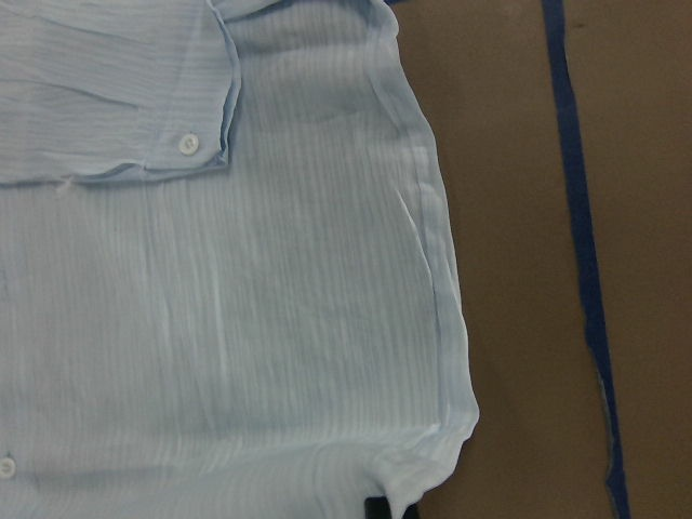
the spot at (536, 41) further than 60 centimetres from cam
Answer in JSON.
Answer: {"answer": false}
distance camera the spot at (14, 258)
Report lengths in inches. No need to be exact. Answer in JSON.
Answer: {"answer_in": 12}
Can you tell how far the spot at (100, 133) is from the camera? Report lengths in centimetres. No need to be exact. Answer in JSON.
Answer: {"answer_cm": 30}
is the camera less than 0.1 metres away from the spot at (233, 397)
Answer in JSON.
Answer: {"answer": false}
